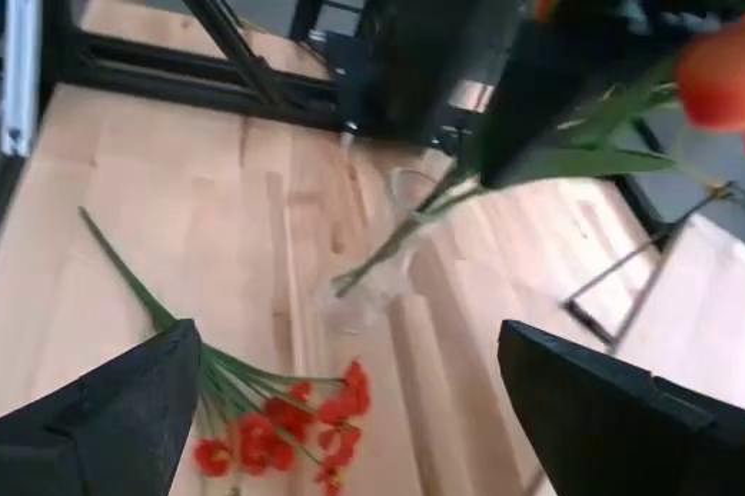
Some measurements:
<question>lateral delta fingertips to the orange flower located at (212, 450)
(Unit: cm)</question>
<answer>7.5cm to the left</answer>
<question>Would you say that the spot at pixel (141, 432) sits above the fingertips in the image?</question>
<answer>no</answer>
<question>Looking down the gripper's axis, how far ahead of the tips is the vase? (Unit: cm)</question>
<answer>27.1cm</answer>
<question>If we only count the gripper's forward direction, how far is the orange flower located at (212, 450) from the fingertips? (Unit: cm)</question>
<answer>13.3cm</answer>
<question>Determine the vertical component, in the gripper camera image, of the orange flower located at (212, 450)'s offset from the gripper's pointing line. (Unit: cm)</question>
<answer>15.9cm down</answer>
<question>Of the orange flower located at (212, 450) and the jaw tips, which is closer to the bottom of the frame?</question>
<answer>the orange flower located at (212, 450)</answer>
